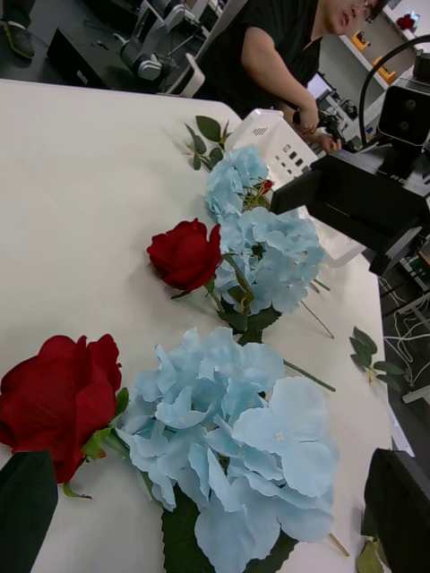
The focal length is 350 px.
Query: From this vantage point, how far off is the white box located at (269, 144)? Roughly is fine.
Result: 935 mm
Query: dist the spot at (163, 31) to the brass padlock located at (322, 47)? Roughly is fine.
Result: No brass padlock in view, so I can't say.
